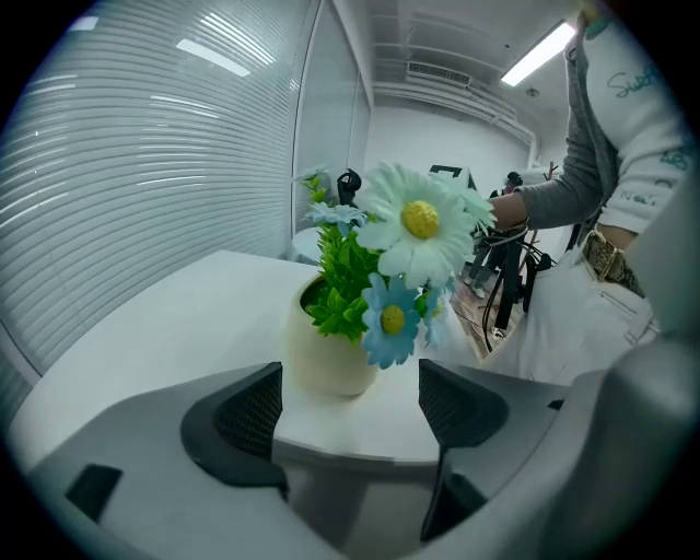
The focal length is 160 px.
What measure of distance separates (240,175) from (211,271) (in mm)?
409

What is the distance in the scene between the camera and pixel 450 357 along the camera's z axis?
19.2 cm

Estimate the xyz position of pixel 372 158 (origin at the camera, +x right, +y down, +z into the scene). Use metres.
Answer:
(0.376, -2.086, 2.378)

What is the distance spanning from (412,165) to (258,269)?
3075 millimetres

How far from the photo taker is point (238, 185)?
48.3cm

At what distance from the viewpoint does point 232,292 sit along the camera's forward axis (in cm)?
25.6

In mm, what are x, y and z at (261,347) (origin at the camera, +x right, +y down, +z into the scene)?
(-105, 79, 176)

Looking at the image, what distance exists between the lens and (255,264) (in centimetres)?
36.3

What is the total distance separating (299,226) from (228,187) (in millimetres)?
542

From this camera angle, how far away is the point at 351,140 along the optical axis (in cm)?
149.4

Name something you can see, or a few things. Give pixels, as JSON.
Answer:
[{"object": "pot", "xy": [325, 356]}]

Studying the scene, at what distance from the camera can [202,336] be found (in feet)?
0.548

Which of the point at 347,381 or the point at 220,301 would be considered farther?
the point at 220,301

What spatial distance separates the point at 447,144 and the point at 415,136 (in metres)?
0.593

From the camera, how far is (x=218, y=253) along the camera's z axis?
39.4 cm

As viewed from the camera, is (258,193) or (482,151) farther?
(482,151)

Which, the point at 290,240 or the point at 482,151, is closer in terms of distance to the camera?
the point at 290,240

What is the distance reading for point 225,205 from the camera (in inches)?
18.07
